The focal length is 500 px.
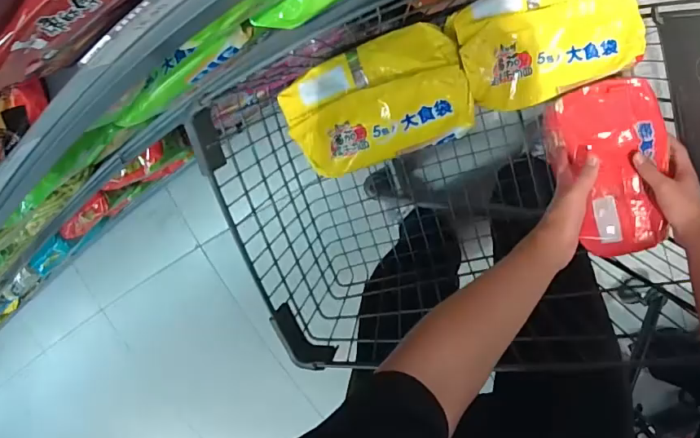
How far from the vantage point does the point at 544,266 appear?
0.495 metres

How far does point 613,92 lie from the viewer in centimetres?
52.6

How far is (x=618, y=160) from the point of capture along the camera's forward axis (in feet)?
1.848

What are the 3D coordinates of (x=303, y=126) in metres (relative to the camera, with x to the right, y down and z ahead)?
(-0.058, -0.109, 0.595)

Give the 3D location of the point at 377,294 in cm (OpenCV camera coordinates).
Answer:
(4.3, 11.7, 78.4)

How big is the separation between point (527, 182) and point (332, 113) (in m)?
0.351

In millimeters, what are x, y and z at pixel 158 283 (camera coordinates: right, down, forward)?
(-690, 210, 1675)

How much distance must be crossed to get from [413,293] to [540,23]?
43.0 centimetres

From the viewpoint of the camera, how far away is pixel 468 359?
41.0 centimetres

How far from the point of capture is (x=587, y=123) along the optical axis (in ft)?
1.823

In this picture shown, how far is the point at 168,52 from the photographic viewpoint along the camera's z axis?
1.214 feet

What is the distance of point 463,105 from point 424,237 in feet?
0.974

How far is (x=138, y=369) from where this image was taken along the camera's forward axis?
6.362 ft

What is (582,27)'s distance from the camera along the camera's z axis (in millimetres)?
514

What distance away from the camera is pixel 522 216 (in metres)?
0.783
